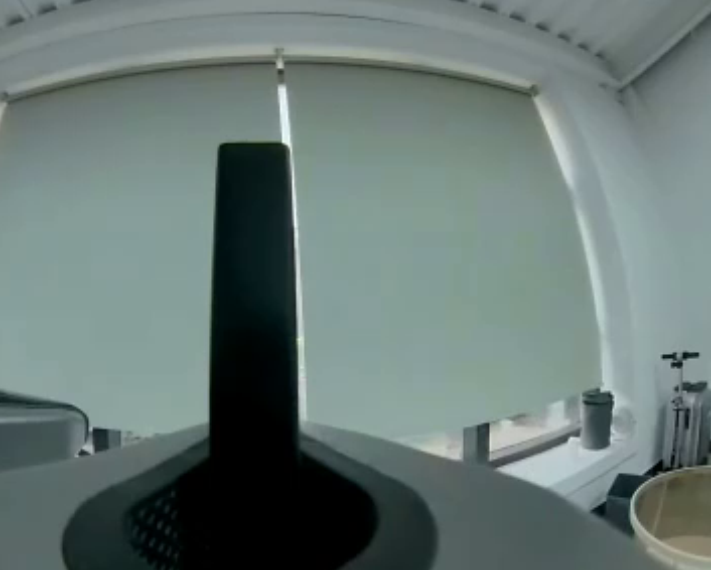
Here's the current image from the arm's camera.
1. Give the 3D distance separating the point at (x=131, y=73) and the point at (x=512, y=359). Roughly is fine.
2.5 meters
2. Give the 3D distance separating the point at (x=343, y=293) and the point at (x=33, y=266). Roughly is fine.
1.5 meters
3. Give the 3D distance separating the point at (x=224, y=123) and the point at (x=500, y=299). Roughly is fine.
1.6 meters
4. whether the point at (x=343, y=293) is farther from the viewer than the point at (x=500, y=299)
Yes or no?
no
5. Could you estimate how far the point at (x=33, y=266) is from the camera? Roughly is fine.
0.9 meters
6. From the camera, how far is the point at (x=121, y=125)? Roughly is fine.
1.1 meters
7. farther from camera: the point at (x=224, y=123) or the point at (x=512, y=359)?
the point at (x=512, y=359)
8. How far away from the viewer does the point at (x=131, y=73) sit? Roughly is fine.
1.1 meters
